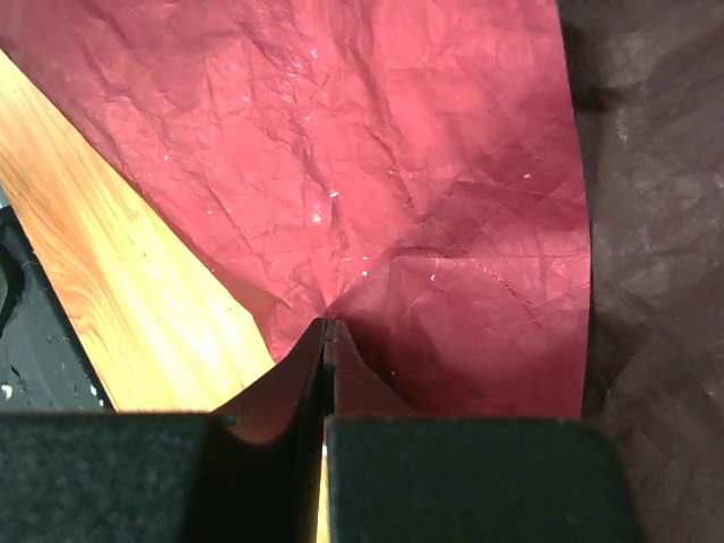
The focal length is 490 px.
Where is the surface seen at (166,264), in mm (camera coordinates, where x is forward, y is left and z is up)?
(202, 82, 3)

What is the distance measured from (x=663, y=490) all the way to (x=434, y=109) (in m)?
0.100

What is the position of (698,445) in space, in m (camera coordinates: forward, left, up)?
(0.103, -0.070, -0.036)

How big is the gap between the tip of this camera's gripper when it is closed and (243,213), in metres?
0.046

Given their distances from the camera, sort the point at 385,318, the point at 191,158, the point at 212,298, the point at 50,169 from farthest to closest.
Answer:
the point at 50,169
the point at 212,298
the point at 191,158
the point at 385,318

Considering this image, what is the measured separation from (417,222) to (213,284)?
9.7cm

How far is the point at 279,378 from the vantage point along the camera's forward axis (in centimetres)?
9.6

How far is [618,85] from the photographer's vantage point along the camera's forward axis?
0.104 meters

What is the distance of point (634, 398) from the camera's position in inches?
4.28

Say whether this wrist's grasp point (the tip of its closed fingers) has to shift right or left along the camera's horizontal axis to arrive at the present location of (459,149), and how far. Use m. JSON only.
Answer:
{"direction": "right", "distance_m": 0.033}

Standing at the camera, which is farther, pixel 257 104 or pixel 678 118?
pixel 257 104

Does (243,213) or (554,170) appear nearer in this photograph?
(554,170)

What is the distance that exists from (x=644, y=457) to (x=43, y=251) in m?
0.292

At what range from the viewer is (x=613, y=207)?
10.7cm

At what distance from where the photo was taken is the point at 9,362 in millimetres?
300

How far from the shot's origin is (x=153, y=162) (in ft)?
0.549

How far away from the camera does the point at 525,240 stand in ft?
0.370

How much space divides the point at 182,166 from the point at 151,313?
3.19 inches

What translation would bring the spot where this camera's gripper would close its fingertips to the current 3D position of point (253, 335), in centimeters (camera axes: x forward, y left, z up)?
(2.7, 3.0, -0.5)

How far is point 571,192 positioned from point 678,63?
0.102 feet

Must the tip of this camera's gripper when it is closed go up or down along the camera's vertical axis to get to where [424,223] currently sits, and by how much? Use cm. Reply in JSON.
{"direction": "up", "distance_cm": 3.1}

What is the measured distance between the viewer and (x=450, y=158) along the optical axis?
0.117 m

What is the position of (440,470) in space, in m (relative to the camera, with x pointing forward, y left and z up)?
(0.031, -0.005, -0.013)

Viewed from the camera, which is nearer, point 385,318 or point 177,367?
point 385,318

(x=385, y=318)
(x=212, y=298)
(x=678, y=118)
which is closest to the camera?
(x=678, y=118)

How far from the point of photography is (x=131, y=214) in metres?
0.212
